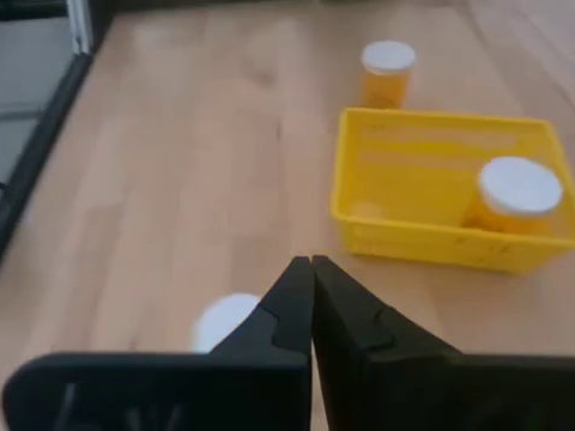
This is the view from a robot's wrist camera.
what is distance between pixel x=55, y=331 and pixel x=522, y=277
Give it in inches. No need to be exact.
around 13 in
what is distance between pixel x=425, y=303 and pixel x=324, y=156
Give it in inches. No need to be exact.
around 6 in
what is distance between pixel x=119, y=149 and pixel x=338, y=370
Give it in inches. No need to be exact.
around 14 in
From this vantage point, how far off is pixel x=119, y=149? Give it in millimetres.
around 379 mm
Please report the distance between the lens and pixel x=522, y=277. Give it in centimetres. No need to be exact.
around 28 cm
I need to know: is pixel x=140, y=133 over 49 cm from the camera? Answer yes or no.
no
